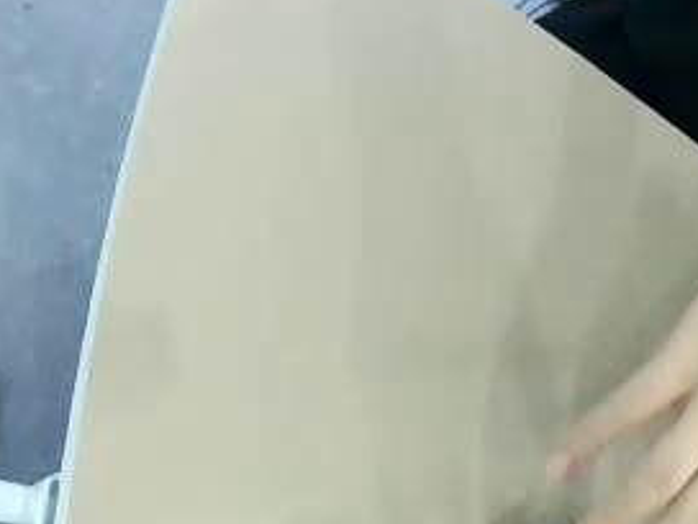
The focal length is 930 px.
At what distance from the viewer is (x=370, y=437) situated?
0.375 metres

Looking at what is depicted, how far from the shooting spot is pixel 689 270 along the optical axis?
55.4 cm

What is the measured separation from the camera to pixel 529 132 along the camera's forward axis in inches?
19.62

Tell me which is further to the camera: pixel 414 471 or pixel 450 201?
pixel 450 201

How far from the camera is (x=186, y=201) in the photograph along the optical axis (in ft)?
1.170

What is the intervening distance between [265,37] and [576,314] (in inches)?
8.38

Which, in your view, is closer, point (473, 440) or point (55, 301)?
point (473, 440)

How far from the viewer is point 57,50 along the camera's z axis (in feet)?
4.183

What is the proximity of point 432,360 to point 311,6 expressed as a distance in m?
0.173

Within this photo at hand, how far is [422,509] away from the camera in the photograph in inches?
14.91

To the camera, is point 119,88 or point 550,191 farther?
point 119,88

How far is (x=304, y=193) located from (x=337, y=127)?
1.59 inches

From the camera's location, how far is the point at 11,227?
116.4 cm

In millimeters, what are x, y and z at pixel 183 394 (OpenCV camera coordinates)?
(-60, 46, 331)

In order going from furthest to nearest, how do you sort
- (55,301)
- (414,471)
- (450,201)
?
(55,301), (450,201), (414,471)

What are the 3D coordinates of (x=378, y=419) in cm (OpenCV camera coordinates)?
(1.2, 6.5, 38.0)

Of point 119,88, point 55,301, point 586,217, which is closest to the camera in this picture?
point 586,217

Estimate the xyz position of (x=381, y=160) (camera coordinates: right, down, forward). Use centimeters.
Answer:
(1.4, -4.6, 42.5)

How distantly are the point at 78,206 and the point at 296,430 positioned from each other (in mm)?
950

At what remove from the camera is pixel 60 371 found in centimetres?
114.3

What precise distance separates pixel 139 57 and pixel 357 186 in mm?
1032

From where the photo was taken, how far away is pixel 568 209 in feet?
1.630

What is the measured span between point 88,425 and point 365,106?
199 mm
